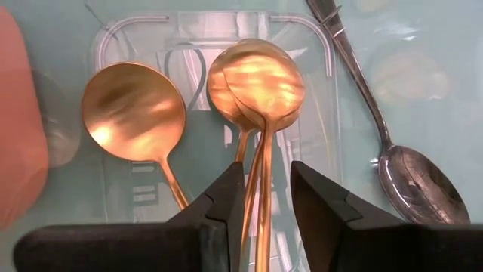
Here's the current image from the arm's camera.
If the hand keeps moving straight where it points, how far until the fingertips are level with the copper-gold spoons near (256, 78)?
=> About 4 centimeters
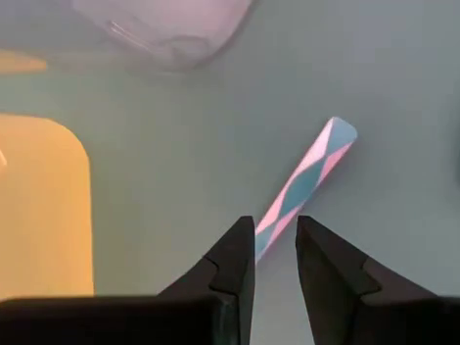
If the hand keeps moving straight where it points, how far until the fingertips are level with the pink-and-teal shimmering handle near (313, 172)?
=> About 2 centimeters
